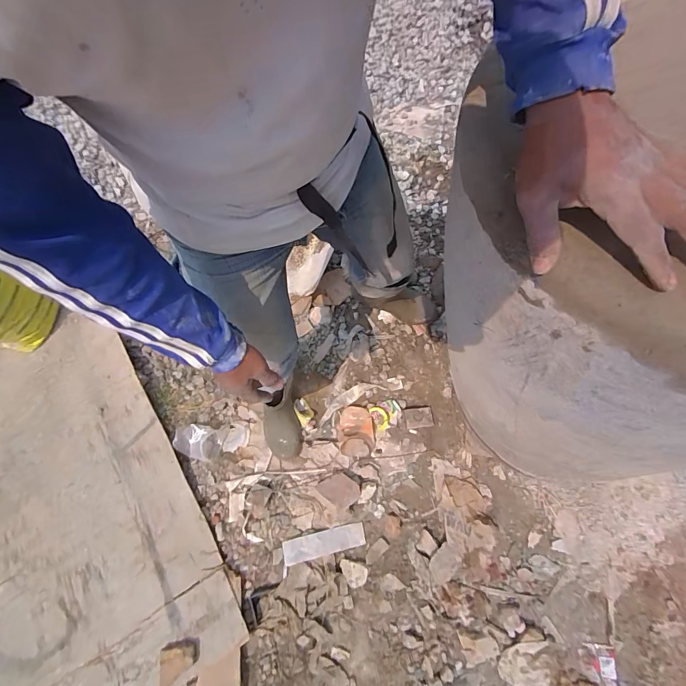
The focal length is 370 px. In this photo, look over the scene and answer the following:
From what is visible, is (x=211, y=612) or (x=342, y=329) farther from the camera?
(x=342, y=329)

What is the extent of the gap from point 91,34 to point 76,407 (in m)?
1.234

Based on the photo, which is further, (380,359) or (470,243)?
(380,359)

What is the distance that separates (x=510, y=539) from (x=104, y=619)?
109.8 cm

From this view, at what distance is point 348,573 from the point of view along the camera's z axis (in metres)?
1.013

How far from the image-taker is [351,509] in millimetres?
1076

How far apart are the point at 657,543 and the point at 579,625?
30.8 centimetres

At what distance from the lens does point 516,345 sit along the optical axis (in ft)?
1.377

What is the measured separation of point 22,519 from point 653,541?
1733 mm

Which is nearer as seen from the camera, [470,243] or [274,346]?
[470,243]

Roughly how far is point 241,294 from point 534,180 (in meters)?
0.467

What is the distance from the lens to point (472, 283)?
0.447 m

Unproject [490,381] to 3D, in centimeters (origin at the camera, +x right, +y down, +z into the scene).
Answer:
(22.5, 5.9, 57.0)

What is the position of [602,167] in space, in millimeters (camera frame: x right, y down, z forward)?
(171, -115, 246)

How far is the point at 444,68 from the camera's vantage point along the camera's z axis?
1.500 m

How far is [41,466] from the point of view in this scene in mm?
1079

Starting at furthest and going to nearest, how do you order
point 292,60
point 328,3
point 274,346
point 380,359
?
point 380,359 > point 274,346 > point 292,60 > point 328,3

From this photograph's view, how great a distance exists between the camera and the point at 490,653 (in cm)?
95.7

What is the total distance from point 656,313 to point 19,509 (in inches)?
57.20

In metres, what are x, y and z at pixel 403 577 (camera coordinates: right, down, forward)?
(0.166, 0.643, 1.022)

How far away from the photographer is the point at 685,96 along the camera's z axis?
1.108 ft

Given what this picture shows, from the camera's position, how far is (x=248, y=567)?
1.023m

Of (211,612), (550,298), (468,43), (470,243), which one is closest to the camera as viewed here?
(550,298)
